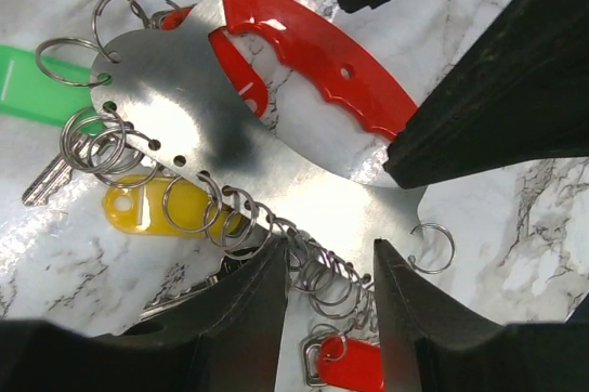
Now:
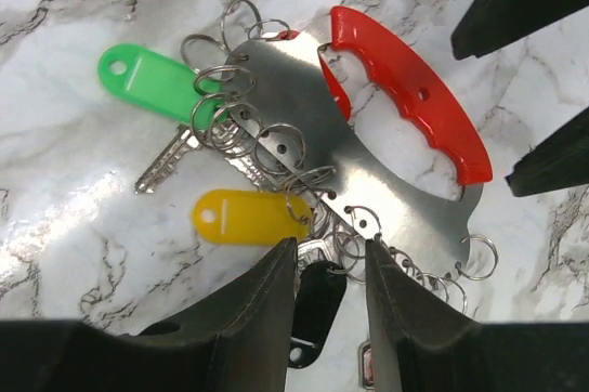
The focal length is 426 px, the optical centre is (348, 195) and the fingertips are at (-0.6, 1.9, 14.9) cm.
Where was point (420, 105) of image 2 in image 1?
[345, 85]
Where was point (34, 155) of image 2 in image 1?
out of view
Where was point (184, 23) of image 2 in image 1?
out of view
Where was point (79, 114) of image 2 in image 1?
out of view
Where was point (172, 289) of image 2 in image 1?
[76, 304]
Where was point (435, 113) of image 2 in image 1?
[364, 91]
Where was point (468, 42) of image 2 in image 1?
out of view
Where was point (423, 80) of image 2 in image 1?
[345, 55]
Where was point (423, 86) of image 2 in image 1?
[346, 62]
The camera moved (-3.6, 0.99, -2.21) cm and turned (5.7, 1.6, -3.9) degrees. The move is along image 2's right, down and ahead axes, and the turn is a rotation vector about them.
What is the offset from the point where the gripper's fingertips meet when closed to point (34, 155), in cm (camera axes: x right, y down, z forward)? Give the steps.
In image 1: out of view, so can't triangulate
Estimated depth: about 15.0 cm
Right of the camera = (x - centre x) * depth / focal length = (34 - 348) * 15.0 / 426 = -11.1 cm
Down from the camera = (y - centre y) * depth / focal length = (155 - 195) * 15.0 / 426 = -1.4 cm
Offset = (right, down, depth) - fingertips = (-11.1, -1.4, 15.0) - (-0.6, 1.9, 14.9) = (-10.5, -3.3, 0.1) cm
Would closing now pinch that exact spot? no
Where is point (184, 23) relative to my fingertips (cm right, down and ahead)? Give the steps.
In image 1: out of view, so can't triangulate
Estimated depth: about 17.2 cm
Right of the camera = (x - centre x) * depth / focal length = (184 - 348) * 17.2 / 426 = -6.6 cm
Down from the camera = (y - centre y) * depth / focal length = (23 - 195) * 17.2 / 426 = -6.9 cm
Offset = (right, down, depth) - fingertips = (-6.6, -6.9, 17.2) - (-0.6, 1.9, 14.9) = (-6.0, -8.8, 2.3) cm
Would closing now pinch that exact spot? no
